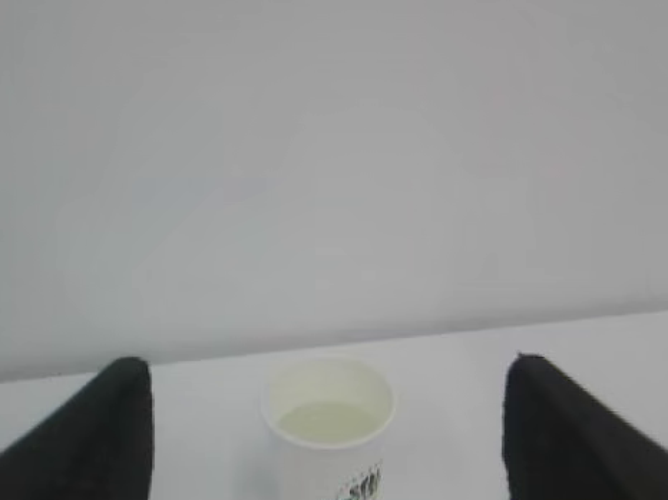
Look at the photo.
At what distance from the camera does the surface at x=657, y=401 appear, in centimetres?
60.7 cm.
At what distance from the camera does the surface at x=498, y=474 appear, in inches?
21.0 in.
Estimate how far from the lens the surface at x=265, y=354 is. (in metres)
0.666 m.
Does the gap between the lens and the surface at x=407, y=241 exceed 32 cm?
Yes.
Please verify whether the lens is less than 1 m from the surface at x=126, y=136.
Yes.
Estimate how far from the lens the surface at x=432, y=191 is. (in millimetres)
633 mm.
